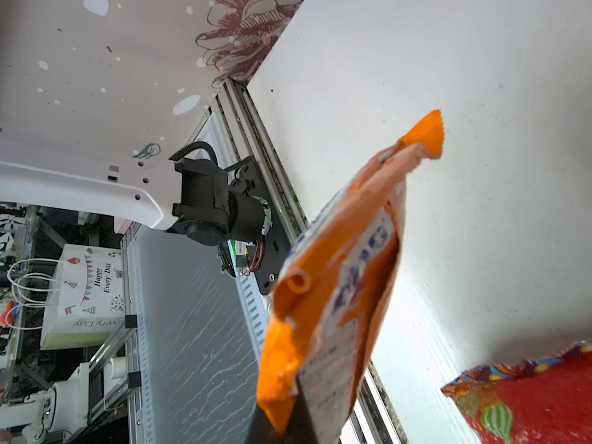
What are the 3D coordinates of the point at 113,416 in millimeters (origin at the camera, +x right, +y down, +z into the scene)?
(-472, 470, 747)

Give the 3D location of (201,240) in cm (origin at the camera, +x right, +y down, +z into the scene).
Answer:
(-11.7, 2.1, 36.3)

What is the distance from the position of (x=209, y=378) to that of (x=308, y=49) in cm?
50.3

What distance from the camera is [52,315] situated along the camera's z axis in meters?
0.732

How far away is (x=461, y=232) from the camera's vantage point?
0.267 meters

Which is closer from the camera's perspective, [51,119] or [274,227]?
[274,227]

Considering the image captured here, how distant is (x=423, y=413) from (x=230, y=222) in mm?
276

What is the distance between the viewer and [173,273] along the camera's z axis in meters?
0.614

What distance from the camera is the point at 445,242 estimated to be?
274mm

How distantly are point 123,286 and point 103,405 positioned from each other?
0.897ft

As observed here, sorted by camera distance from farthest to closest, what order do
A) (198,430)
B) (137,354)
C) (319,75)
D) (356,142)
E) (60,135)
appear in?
1. (137,354)
2. (60,135)
3. (198,430)
4. (319,75)
5. (356,142)

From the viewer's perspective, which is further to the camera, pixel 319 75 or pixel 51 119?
pixel 51 119

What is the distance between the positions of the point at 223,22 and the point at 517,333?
577mm

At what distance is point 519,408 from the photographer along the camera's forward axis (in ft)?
0.634

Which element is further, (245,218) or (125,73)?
(125,73)

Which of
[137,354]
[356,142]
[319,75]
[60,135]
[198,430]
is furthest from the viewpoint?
[137,354]

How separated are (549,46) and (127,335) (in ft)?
2.813

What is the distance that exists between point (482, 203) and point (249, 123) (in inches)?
15.30

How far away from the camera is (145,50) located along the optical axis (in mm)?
500

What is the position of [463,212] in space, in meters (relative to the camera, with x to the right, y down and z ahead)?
(0.146, -0.008, 0.268)

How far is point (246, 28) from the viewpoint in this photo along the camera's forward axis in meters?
0.537

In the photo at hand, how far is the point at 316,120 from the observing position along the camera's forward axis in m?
0.409

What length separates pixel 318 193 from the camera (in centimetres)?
38.6
